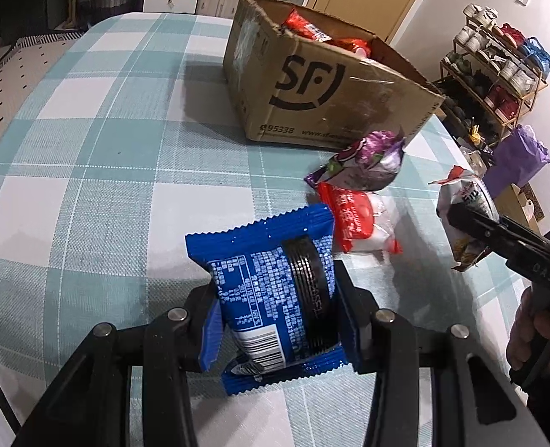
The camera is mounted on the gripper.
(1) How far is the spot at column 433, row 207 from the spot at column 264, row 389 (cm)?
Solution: approx. 30.3 centimetres
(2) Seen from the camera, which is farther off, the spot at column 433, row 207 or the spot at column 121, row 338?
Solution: the spot at column 433, row 207
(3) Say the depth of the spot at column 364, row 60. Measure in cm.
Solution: approx. 17.8 centimetres
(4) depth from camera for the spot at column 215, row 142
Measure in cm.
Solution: approx. 24.3 centimetres
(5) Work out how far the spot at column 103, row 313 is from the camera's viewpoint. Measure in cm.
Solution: approx. 13.9 centimetres
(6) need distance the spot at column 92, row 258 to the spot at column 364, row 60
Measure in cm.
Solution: approx. 26.6 centimetres
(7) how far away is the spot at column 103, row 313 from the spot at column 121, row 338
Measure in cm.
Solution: approx. 9.8 centimetres
